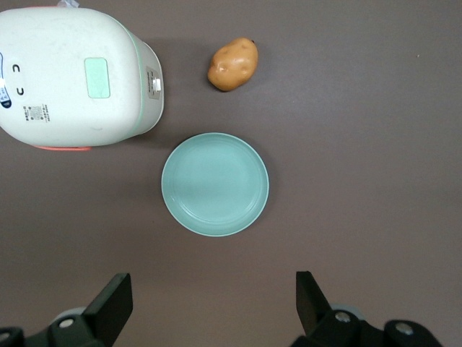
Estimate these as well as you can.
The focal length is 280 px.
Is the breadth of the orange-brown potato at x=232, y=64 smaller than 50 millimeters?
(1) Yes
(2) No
2
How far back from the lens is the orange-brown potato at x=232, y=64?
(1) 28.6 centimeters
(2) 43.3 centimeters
2
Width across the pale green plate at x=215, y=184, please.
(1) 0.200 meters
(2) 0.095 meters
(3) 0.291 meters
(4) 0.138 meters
1
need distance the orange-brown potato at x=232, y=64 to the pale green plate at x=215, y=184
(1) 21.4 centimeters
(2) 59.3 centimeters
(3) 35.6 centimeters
1
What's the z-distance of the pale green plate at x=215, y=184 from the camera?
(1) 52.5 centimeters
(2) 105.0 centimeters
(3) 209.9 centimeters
1
